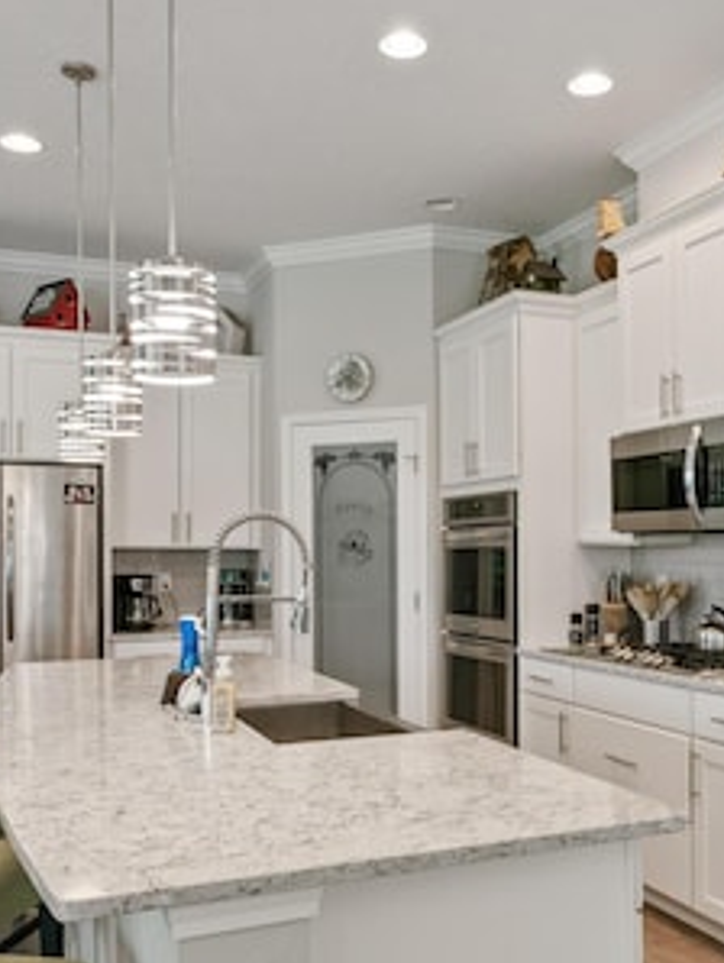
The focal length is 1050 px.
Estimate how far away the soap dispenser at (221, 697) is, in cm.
254.3
